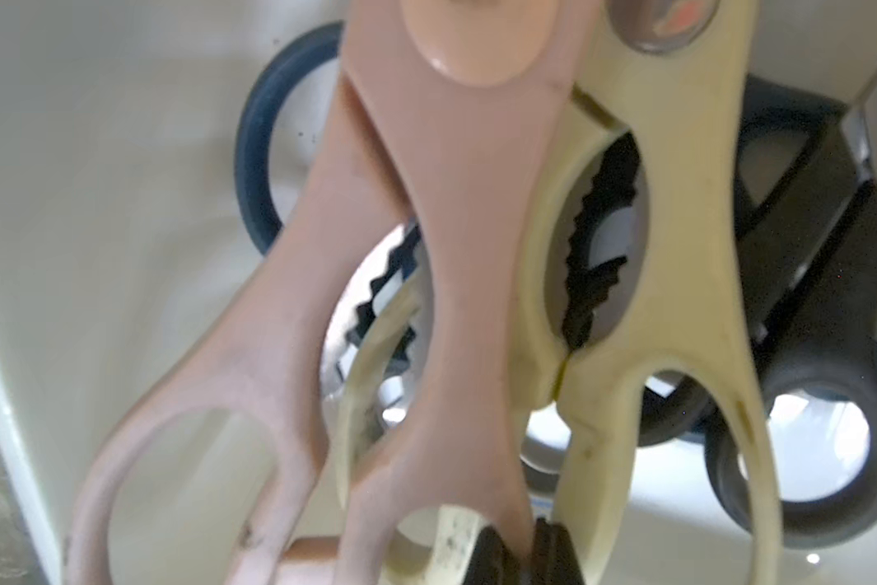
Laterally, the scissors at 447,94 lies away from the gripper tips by 8 millimetres to the left.
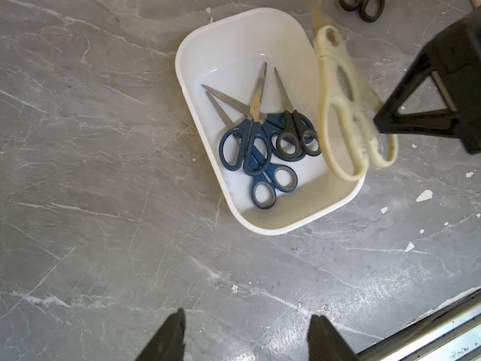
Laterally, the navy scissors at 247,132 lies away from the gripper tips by 6 millimetres to the right.
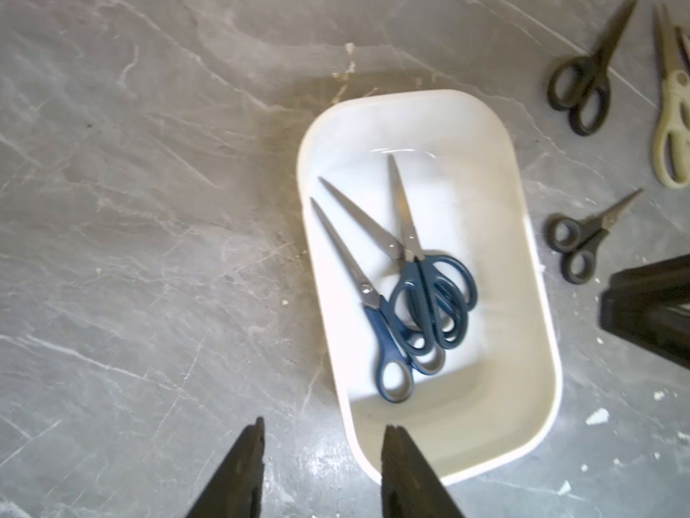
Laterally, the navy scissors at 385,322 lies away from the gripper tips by 56 millimetres to the right.
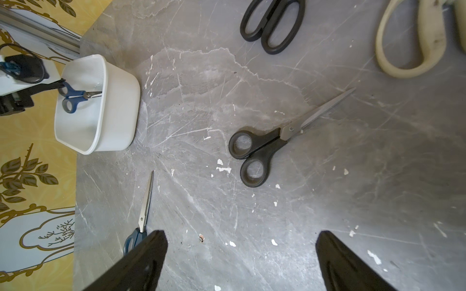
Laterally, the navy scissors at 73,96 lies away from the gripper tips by 341 millimetres to the left.
